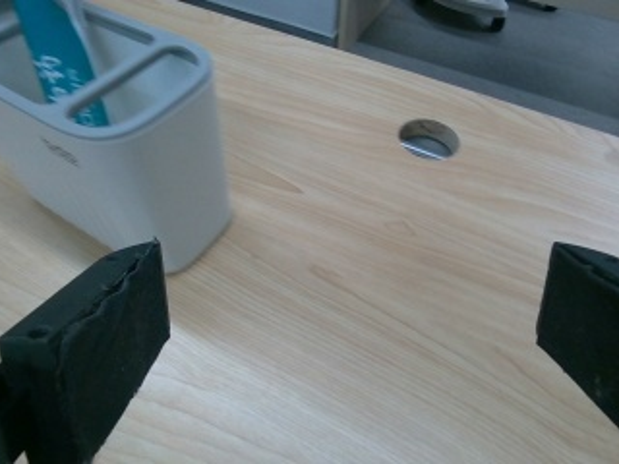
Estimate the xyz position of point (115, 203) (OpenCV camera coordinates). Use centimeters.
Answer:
(-9.2, -1.3, 19.9)

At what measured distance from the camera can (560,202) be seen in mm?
304

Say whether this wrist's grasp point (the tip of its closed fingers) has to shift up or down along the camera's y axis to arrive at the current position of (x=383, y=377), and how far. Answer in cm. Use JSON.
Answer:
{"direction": "down", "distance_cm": 7.1}

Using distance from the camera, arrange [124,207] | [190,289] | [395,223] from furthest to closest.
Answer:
1. [395,223]
2. [190,289]
3. [124,207]

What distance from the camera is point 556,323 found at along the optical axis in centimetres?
8.7

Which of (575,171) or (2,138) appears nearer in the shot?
(2,138)

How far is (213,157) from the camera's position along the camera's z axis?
0.729ft

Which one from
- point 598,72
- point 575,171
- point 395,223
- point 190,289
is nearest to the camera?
point 190,289

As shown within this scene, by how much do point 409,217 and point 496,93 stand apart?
1.320 metres

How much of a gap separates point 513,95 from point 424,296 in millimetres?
1384

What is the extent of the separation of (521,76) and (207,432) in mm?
1625

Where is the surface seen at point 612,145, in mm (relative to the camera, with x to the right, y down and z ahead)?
(253, -72, 344)

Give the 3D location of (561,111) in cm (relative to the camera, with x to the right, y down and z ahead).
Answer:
(82.5, -39.5, 134.9)

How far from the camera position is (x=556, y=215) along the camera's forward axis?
29.6 cm

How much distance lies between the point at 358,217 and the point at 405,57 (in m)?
1.412

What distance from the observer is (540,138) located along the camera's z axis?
1.138 ft

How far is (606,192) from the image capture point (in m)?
0.311

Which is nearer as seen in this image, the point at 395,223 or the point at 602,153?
the point at 395,223

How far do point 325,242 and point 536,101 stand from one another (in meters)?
1.403

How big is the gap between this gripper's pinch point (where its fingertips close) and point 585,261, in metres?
0.053

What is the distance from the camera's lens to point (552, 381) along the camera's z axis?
22.4 cm

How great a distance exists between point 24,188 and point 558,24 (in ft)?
6.700

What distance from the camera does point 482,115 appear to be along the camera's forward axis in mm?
363

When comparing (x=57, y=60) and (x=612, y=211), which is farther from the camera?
(x=612, y=211)

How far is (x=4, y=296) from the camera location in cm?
24.5

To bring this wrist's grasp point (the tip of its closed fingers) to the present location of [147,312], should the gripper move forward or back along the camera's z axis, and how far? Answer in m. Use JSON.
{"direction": "back", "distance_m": 0.028}

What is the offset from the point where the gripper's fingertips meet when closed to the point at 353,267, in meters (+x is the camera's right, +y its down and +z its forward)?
(0.017, 0.016, 0.152)
